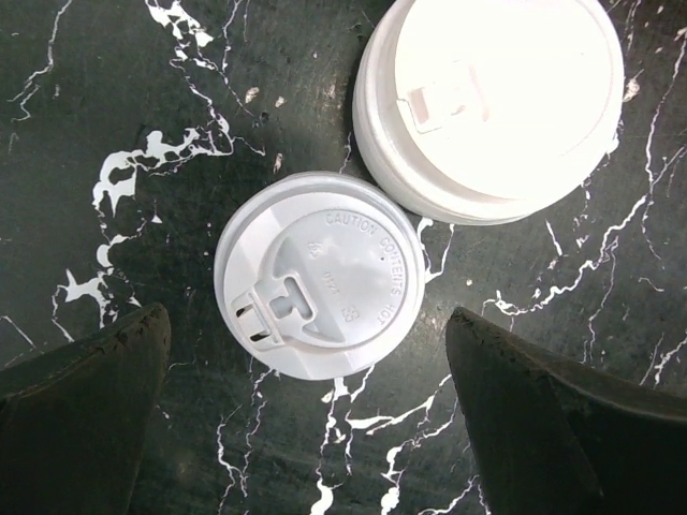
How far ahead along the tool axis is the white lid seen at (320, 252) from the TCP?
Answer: The white lid seen at (320, 252): 3.9 cm.
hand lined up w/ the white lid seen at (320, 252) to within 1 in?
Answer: yep
